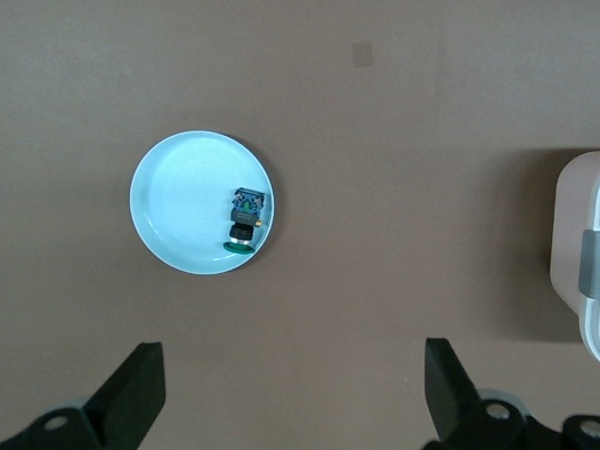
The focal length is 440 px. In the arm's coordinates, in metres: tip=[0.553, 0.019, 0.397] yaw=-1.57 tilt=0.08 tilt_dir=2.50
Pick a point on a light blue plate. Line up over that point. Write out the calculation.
Light blue plate: pixel (186, 182)
Where the gripper would land: (332, 181)
Error right in the image ≈ -0.188 m
Error up in the image ≈ 0.002 m
Image right, in the arm's axes = (cos(yaw), sin(yaw)) = (cos(-1.57), sin(-1.57)) = (0.001, -1.000)
Image up, in the arm's axes = (-sin(yaw), cos(yaw)) = (1.000, 0.001)
Move = error right × image right + error up × image up = -0.188 × (0.001, -1.000) + 0.002 × (1.000, 0.001) = (0.002, 0.188) m
New position = tip + move = (0.553, 0.019) + (0.002, 0.188) = (0.555, 0.207) m
Length of the move = √(0.002² + 0.188²) = 0.188 m
Lined up to begin with (within 0.02 m)? 0.188 ≥ 0.02, so no
